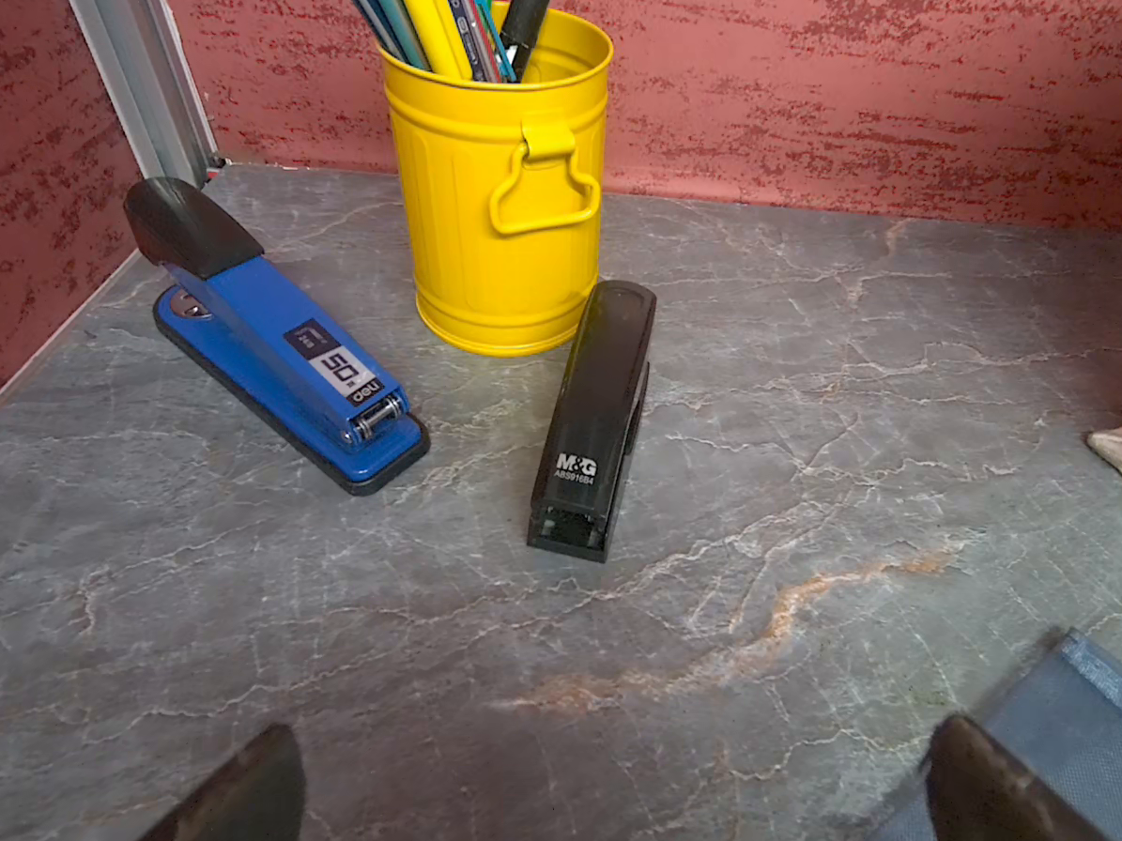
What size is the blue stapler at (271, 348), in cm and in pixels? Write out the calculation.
True size ≈ 15.0 cm
Opposite edges: (125, 201), (396, 474)
Size in the image = √((396 − 125)² + (474 − 201)²) = 385 px
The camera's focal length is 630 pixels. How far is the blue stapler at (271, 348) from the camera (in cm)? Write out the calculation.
Distance from the camera = focal length × true size / size in the image = 630 × 15.0 / 385 = 24.5 cm
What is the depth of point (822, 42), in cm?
37.9
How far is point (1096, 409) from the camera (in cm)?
30.3
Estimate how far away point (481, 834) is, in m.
0.167
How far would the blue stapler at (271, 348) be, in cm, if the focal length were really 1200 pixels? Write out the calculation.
Distance from the camera = focal length × true size / size in the image = 1200 × 15.0 / 385 = 46.8 cm
